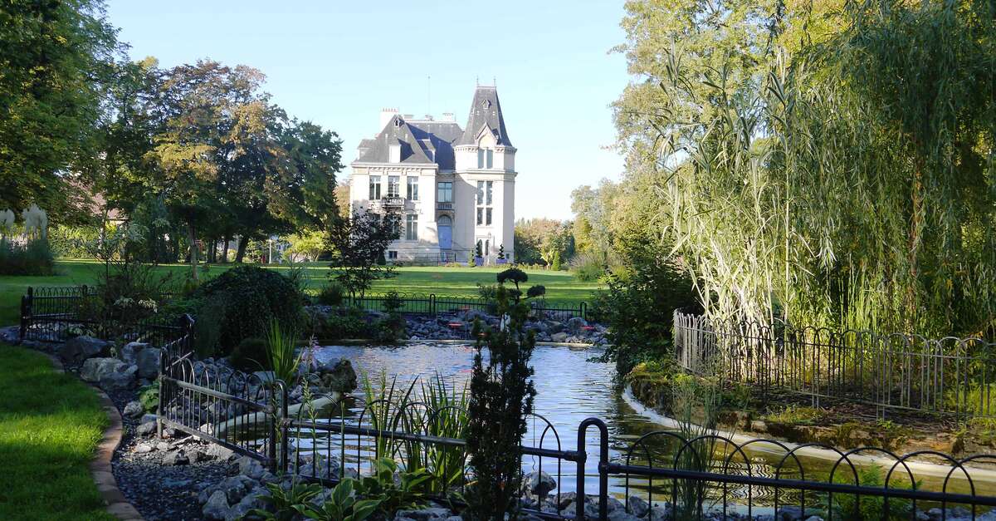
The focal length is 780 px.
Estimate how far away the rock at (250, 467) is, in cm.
577.7
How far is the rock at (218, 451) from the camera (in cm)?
648.8
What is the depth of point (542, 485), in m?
5.848
